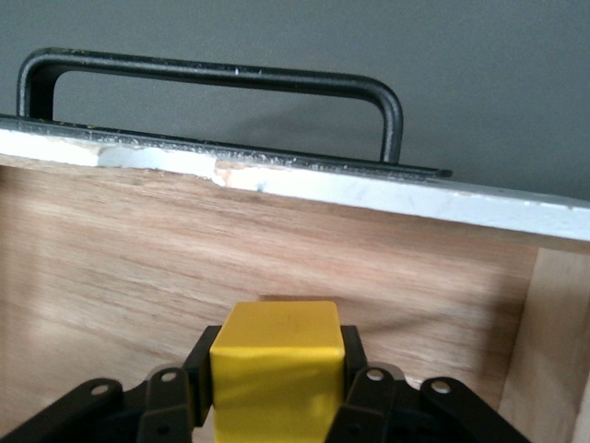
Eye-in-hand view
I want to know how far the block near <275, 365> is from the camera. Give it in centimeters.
roughly 12.4cm
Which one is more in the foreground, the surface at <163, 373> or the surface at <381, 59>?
the surface at <163, 373>
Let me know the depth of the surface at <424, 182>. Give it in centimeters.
roughly 10.6cm
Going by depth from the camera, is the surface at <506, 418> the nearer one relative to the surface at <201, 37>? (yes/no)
yes
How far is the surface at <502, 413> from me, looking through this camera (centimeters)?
roughly 17.5cm
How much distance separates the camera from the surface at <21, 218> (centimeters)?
roughly 19.5cm
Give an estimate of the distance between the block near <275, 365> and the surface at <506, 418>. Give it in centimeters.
roughly 12.7cm
